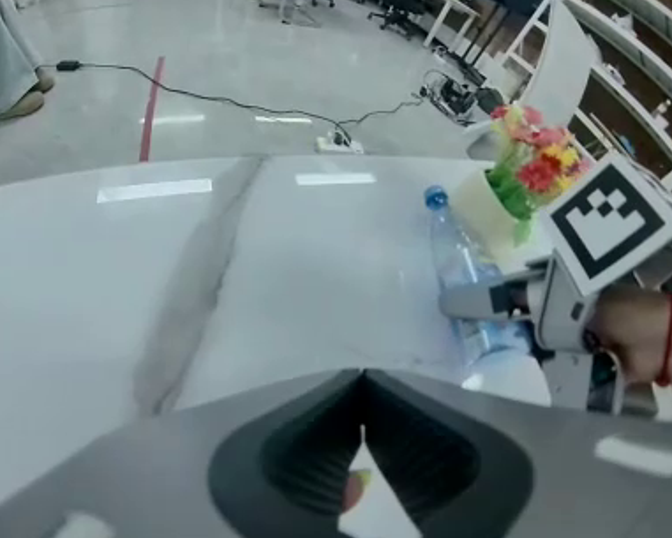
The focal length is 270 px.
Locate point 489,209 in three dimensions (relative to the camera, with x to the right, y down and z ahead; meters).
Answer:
(0.197, -0.074, 0.303)

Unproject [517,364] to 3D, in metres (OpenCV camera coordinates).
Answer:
(0.222, 0.125, 0.283)

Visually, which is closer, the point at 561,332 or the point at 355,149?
the point at 561,332

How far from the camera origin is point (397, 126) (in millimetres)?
1286

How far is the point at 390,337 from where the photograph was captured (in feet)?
0.82

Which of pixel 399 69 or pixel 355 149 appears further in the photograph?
pixel 399 69

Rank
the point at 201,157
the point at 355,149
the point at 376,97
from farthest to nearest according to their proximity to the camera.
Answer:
the point at 376,97 → the point at 355,149 → the point at 201,157

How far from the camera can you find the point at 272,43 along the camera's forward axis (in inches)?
52.70

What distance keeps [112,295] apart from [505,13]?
4.10 meters

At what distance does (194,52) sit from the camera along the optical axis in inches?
41.67

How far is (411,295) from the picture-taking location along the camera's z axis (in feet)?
0.92

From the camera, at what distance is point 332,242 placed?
0.914 ft

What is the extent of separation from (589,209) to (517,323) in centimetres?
10.9

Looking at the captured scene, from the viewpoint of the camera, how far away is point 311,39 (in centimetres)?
154.8

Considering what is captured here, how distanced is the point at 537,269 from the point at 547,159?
156 mm

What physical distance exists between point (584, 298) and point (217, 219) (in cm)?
29.1

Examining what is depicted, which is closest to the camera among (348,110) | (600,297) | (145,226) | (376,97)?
(600,297)

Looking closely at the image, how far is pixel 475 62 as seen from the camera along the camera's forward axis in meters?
2.53

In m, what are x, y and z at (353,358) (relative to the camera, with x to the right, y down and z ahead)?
(0.015, 0.080, 0.231)

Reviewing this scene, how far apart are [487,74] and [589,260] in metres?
3.75

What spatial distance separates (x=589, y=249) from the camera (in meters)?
0.10

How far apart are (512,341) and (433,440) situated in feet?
0.50

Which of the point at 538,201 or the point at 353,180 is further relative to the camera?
the point at 353,180
